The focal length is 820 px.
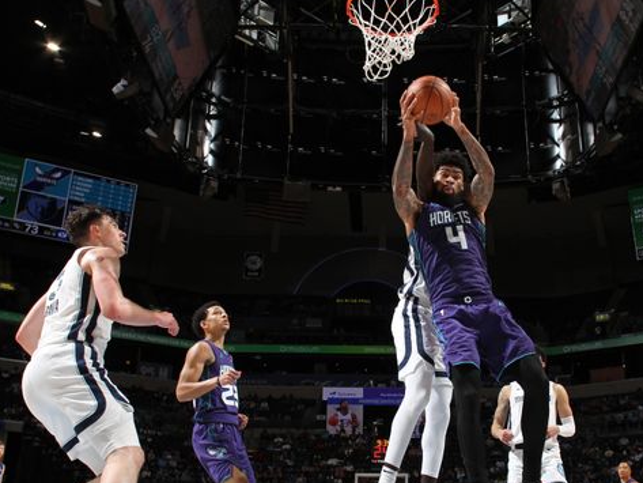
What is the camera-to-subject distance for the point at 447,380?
17.8 feet

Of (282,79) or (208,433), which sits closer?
(208,433)

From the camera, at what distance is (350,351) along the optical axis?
34.2 metres

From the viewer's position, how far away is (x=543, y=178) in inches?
788

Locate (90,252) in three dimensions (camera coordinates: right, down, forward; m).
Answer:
(-1.24, 0.06, 4.55)

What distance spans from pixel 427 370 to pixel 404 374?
162mm

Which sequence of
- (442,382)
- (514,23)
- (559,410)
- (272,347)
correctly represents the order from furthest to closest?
1. (272,347)
2. (514,23)
3. (559,410)
4. (442,382)

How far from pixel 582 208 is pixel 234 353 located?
51.3 ft

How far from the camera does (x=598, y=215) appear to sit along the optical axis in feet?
108

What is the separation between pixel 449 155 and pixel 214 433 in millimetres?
3037

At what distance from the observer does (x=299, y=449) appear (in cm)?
2937

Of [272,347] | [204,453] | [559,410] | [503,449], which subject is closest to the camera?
[204,453]

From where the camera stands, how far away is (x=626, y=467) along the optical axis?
11868mm

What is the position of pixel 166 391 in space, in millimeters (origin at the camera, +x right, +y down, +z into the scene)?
(-6384, 6206, 34603)

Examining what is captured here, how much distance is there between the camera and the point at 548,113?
68.9 ft

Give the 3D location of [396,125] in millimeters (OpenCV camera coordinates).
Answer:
(2121, -3258, 23271)

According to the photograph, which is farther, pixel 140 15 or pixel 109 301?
pixel 140 15

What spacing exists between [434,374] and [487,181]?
1.31 meters

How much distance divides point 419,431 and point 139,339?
13.0 metres

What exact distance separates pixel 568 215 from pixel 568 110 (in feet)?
47.1

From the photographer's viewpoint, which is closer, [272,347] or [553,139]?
[553,139]

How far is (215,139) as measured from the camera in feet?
69.8

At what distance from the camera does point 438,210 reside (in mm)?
5129
